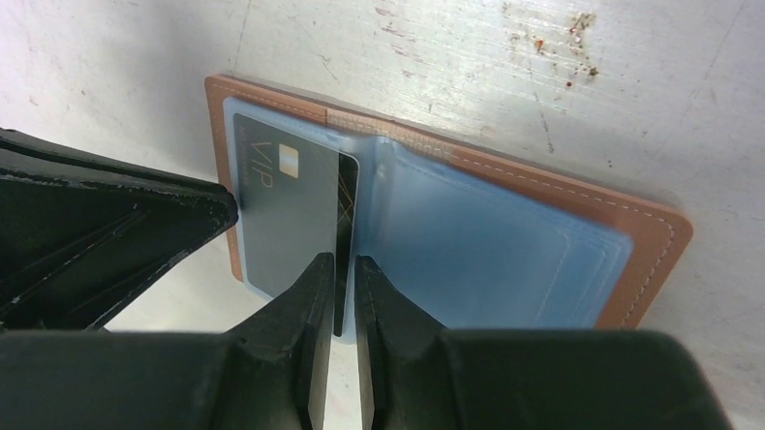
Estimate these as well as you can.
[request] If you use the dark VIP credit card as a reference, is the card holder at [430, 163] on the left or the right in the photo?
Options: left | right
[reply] right
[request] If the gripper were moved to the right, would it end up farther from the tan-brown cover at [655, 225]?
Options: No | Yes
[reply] No
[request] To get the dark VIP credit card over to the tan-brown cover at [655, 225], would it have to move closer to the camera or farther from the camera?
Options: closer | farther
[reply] closer
